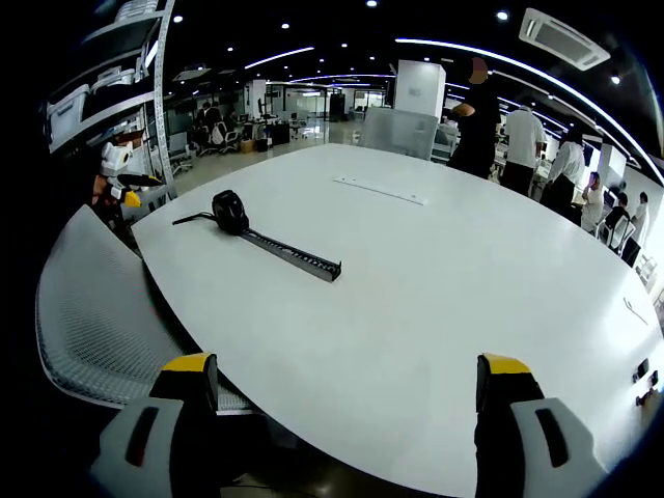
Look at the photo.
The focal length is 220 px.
distance the tape measure at (229, 212) and point (400, 148)
A. 224.5 centimetres
B. 432.7 centimetres
C. 116.5 centimetres
D. 60.5 centimetres
-> C. 116.5 centimetres
Depth-wise, point (509, 298) or the tape measure at (229, 212): which comes first?
A. point (509, 298)
B. the tape measure at (229, 212)
-> A. point (509, 298)
quick q: point (400, 148) farther from cam than point (300, 127)?
A. Yes
B. No
-> B. No
Is point (324, 109) further back in the scene than point (347, 409)?
A. No
B. Yes
-> B. Yes
What is the distance between the camera and point (356, 121)?
A. 273.0 centimetres
B. 140.7 centimetres
C. 529.7 centimetres
D. 1027.6 centimetres
-> C. 529.7 centimetres
